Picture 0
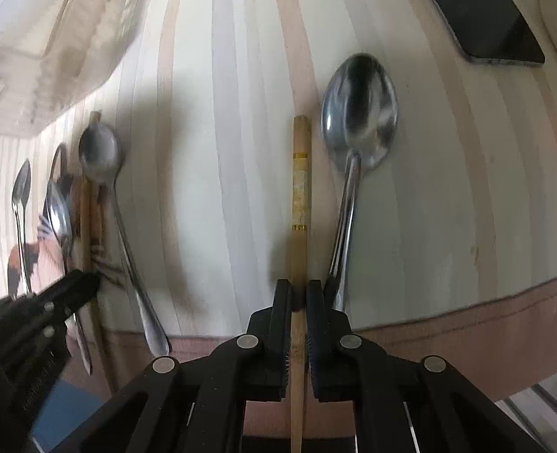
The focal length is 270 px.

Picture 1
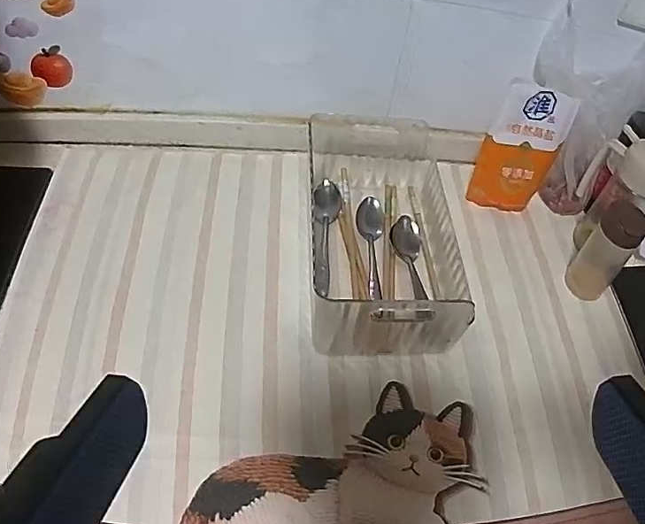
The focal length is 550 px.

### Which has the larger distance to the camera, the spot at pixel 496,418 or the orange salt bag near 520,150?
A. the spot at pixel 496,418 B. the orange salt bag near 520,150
B

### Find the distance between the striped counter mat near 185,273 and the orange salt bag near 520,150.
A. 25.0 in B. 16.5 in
B

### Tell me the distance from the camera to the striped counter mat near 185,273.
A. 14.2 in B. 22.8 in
B

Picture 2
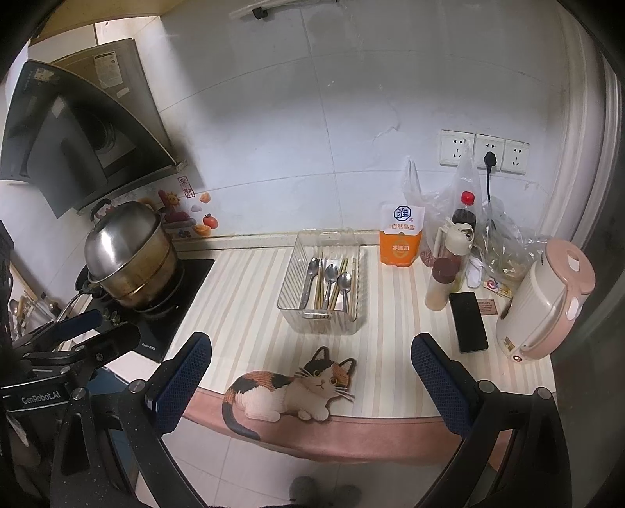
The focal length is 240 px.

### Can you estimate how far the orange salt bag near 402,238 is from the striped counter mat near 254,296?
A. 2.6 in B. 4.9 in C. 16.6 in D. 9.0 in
C

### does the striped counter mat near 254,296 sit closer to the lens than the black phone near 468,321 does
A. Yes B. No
B

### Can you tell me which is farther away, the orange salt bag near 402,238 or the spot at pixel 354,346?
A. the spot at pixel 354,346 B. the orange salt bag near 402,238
B

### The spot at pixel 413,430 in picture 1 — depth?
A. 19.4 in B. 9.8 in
A

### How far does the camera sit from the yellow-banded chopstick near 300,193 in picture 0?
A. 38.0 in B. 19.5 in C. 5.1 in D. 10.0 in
C

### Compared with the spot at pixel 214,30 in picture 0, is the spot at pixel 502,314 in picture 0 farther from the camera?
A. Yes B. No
B

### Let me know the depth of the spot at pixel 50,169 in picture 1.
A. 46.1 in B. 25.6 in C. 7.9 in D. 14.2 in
B

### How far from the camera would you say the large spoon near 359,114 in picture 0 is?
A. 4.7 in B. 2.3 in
A

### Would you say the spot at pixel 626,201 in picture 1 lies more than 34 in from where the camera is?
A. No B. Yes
A

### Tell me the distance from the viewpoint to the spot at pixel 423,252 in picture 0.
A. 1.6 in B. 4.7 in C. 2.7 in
B

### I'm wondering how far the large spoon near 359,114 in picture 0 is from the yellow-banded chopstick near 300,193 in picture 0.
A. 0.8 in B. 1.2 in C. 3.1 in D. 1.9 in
D

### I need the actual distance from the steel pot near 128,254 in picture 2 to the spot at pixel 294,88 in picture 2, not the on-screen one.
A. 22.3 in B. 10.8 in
A

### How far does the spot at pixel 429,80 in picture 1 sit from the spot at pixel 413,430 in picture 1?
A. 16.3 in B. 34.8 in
A

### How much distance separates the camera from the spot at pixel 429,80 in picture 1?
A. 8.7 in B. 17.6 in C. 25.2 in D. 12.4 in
C

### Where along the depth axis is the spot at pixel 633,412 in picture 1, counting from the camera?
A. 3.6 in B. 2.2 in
A

